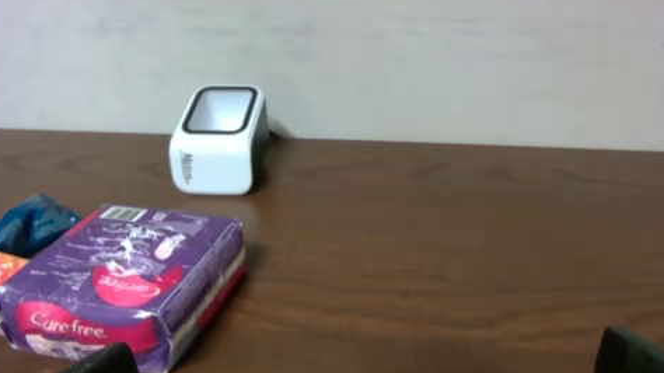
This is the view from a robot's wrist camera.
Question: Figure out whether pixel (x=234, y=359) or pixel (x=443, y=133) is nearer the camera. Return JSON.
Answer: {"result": "pixel (x=234, y=359)"}

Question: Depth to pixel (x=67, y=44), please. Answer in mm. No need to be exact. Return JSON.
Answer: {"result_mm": 621}

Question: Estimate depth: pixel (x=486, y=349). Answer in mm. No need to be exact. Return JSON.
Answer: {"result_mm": 295}

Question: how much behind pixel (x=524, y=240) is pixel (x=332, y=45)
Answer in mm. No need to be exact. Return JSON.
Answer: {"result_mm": 163}

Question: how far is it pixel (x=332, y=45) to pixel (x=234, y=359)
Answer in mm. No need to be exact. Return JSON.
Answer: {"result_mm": 396}

